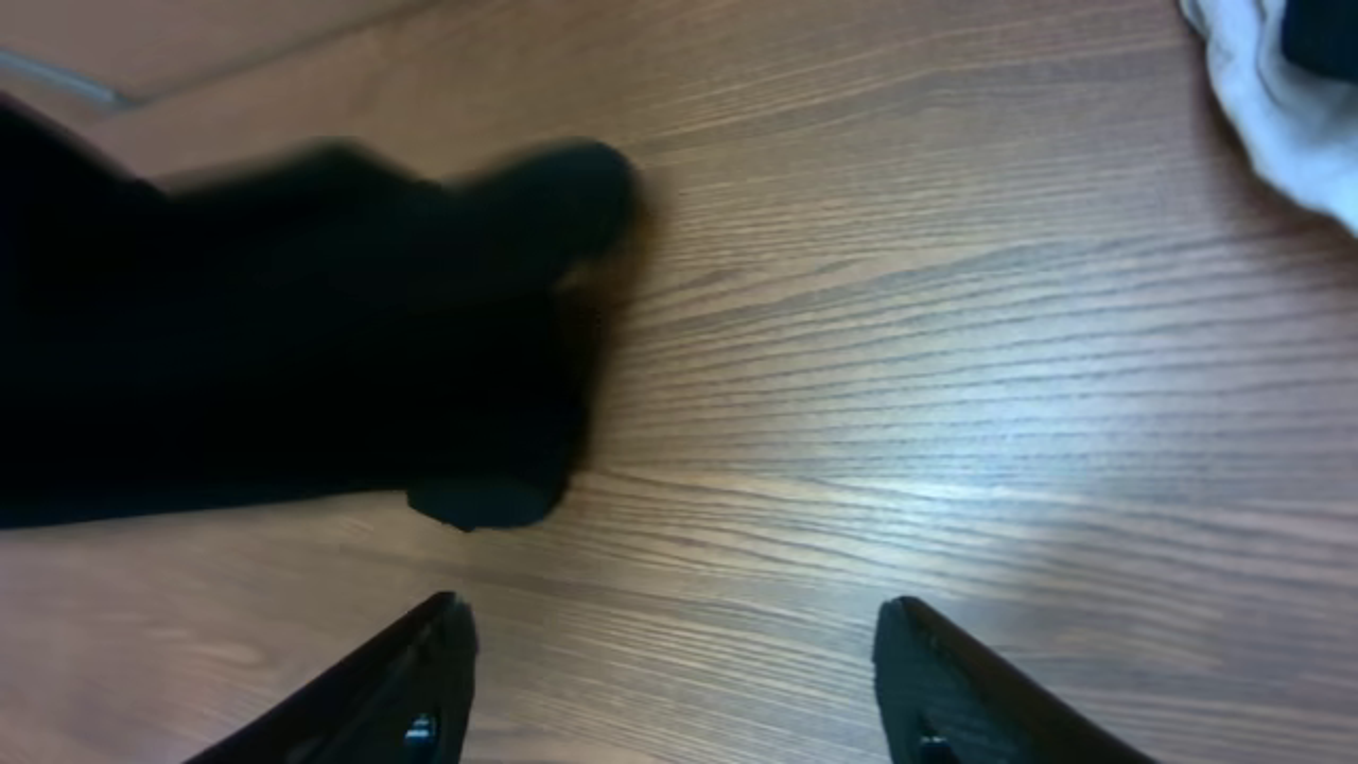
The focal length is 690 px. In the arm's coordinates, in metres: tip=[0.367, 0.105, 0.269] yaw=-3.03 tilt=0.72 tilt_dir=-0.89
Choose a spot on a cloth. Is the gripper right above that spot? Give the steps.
Cloth: at (1289, 107)
Spot straight below the gripper: (915, 531)
Offset right in the picture ≈ 0.150 m
Offset up in the picture ≈ 0.164 m
Picture right, in the arm's axes = (cos(yaw), sin(yaw)) = (cos(-3.03), sin(-3.03)) = (-0.994, -0.111)
Picture up, in the arm's axes = (-sin(yaw), cos(yaw)) = (0.111, -0.994)
Move = offset right × picture right + offset up × picture up = 0.150 × (-0.994, -0.111) + 0.164 × (0.111, -0.994) = (-0.131, -0.180) m
New position = tip + move = (0.367, 0.105) + (-0.131, -0.180) = (0.236, -0.075) m
Distance to move = √((-0.131)² + (-0.180)²) = 0.223 m
Lined up (within 0.02 m)? 0.223 ≥ 0.02, so no
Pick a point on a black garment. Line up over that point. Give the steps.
Black garment: at (1327, 43)
Spot straight below the gripper: (915, 531)
Offset right in the picture ≈ 0.152 m
Offset up in the picture ≈ 0.172 m
Picture right, in the arm's axes = (cos(yaw), sin(yaw)) = (cos(-3.03), sin(-3.03)) = (-0.994, -0.111)
Picture up, in the arm's axes = (-sin(yaw), cos(yaw)) = (0.111, -0.994)
Move = offset right × picture right + offset up × picture up = 0.152 × (-0.994, -0.111) + 0.172 × (0.111, -0.994) = (-0.132, -0.188) m
New position = tip + move = (0.367, 0.105) + (-0.132, -0.188) = (0.235, -0.083) m
Distance to move = √((-0.132)² + (-0.188)²) = 0.230 m
Already lined up (within 0.02 m)? 0.230 ≥ 0.02, so no
